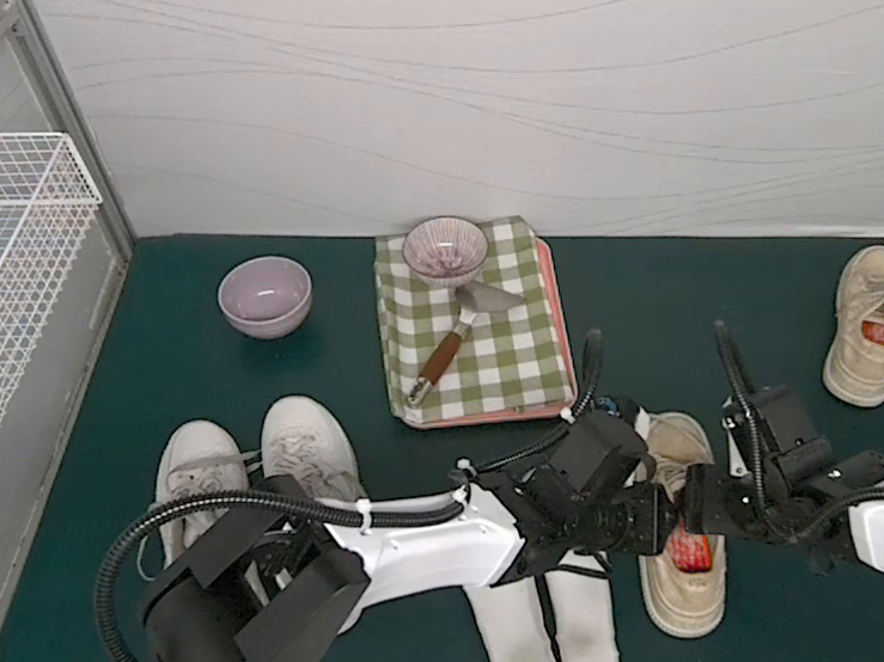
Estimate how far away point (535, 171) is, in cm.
116.7
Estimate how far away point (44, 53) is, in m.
1.004
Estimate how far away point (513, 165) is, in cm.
116.1
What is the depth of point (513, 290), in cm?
118.0
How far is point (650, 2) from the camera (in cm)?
99.1
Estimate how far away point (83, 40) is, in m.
1.011
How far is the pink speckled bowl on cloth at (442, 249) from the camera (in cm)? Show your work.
Edges: (398, 249), (487, 249)
True size ≈ 11.9 cm
Size in pixels = 487 − 398 = 89 px
Focal length ≈ 870 px
Distance = focal length × true size ÷ size in pixels = 870 × 11.9 ÷ 89 = 116.3 cm
